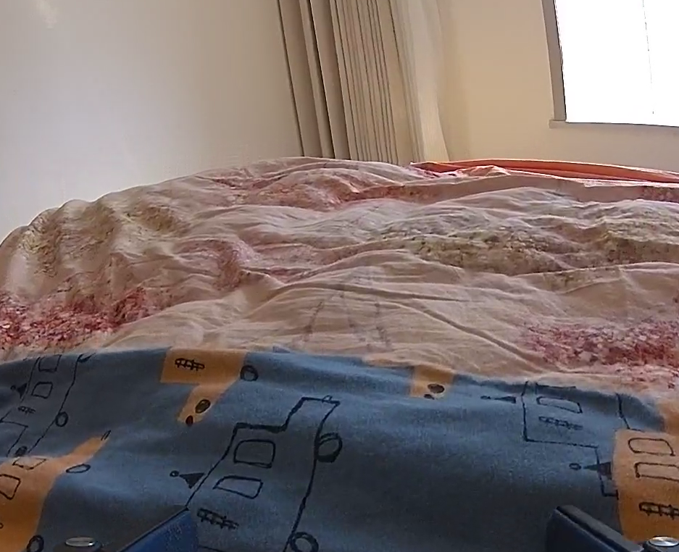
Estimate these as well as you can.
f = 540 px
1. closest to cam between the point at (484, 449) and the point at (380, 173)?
point at (484, 449)
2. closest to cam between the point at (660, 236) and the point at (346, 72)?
point at (660, 236)
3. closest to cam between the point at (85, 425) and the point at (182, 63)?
point at (85, 425)
